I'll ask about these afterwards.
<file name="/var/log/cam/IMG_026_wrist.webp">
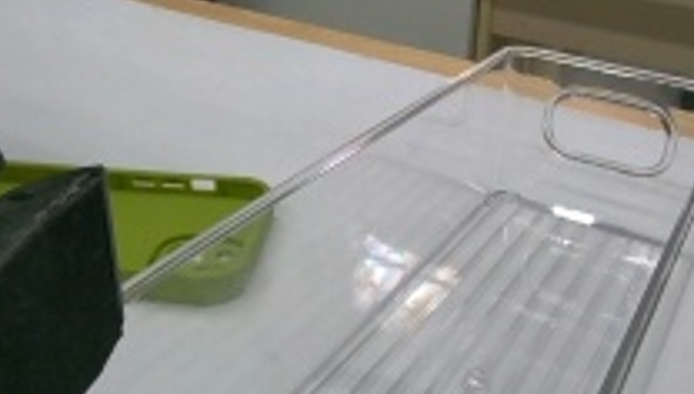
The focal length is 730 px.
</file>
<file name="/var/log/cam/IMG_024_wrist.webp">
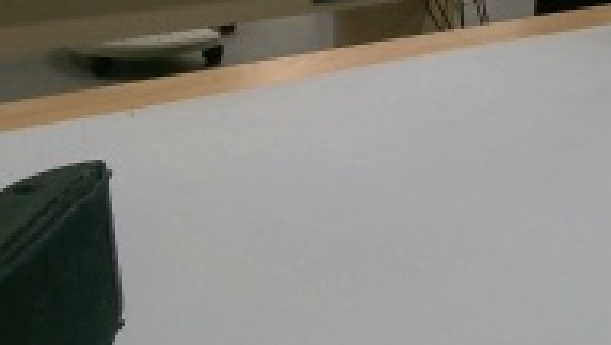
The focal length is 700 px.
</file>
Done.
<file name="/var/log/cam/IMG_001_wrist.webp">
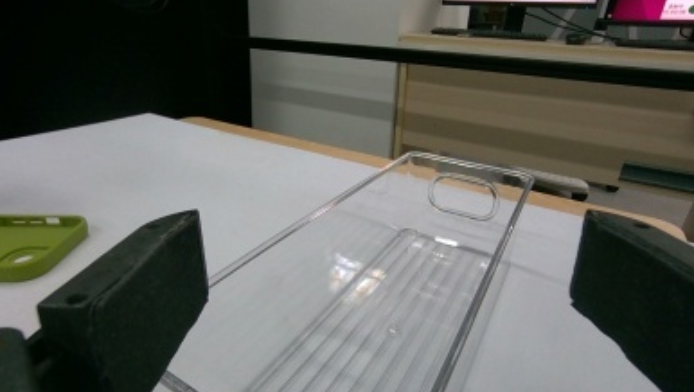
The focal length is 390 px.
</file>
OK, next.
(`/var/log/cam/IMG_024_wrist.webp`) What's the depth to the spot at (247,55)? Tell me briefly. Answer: Estimated at 223.9 centimeters.
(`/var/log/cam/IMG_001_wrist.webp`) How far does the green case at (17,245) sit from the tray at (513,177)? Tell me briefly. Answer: Close to 38.2 centimeters.
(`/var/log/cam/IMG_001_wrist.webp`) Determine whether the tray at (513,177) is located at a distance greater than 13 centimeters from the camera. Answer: Yes.
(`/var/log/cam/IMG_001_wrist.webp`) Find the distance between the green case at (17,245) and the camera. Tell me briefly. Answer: 30.5 centimeters or so.
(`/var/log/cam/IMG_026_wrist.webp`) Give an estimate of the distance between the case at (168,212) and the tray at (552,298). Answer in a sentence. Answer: That's roughly 16.6 centimeters.
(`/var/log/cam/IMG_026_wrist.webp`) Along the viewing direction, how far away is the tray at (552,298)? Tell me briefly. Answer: Roughly 27.3 centimeters.
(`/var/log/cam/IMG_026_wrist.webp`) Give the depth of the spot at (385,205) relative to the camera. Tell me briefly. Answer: Around 26.0 centimeters.
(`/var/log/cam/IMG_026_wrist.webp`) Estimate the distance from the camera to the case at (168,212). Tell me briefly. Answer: 32.3 centimeters, roughly.
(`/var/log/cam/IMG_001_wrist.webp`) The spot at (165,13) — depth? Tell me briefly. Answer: Approximately 143.9 centimeters.
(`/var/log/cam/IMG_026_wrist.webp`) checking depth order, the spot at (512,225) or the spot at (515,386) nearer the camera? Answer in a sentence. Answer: It's the spot at (515,386).
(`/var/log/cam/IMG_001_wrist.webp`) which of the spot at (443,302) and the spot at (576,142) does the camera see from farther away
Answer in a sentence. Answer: The spot at (576,142) is further away.
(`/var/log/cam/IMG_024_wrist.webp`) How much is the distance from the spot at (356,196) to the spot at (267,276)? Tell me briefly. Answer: Best guess: 7.3 centimeters.
